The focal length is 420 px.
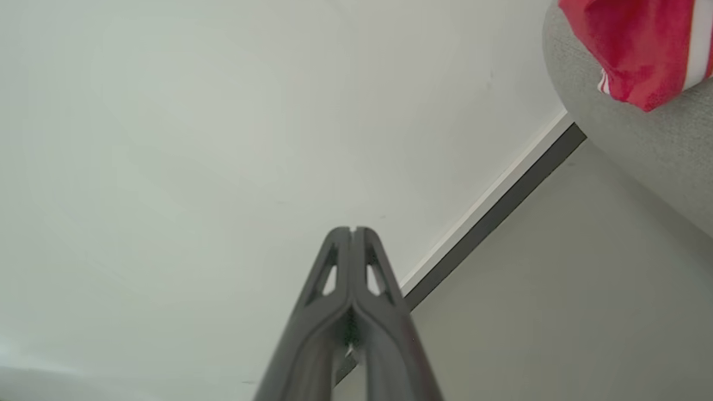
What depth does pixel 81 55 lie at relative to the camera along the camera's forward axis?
0.586 meters

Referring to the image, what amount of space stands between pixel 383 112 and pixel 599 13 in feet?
1.467

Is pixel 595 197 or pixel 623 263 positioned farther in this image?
pixel 595 197

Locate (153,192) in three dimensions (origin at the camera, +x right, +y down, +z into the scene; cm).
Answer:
(-34.1, -1.4, 70.4)

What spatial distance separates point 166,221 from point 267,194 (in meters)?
0.187

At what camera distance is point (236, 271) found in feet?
2.634

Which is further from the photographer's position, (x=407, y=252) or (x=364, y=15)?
(x=407, y=252)

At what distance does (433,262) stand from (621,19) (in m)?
0.625

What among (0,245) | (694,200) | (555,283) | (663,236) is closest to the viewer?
(694,200)

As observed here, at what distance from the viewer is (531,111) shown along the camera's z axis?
674mm

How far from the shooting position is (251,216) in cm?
74.1

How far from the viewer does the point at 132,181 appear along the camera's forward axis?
692mm

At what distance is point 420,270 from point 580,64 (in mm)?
554

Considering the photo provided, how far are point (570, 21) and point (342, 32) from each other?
401mm

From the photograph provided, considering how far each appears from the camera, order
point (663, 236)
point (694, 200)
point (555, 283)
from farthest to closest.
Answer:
point (555, 283) > point (663, 236) > point (694, 200)

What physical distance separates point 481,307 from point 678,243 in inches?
12.70

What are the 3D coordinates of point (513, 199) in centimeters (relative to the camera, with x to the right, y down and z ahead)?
(28.2, -0.2, 75.2)

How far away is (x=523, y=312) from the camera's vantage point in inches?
25.73

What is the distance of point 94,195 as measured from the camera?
700 mm

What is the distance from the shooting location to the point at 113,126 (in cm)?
64.2

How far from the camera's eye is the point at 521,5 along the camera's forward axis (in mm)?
591

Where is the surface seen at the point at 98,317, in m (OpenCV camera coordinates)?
(-0.527, 0.240, 0.842)

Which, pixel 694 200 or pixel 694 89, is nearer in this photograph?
pixel 694 89
